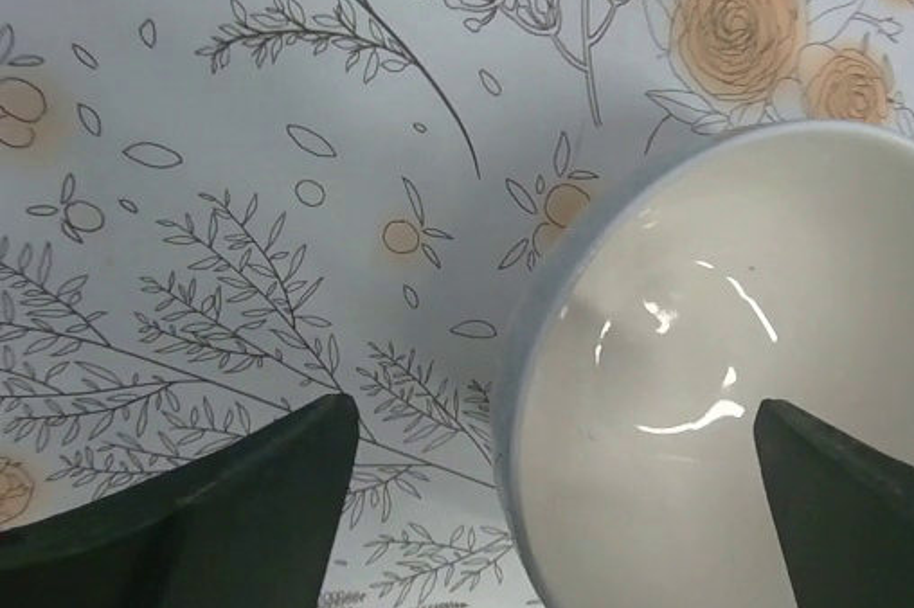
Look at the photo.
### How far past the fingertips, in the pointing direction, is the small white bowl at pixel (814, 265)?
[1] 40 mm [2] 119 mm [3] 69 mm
[1] 40 mm

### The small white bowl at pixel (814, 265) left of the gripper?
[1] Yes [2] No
[2] No

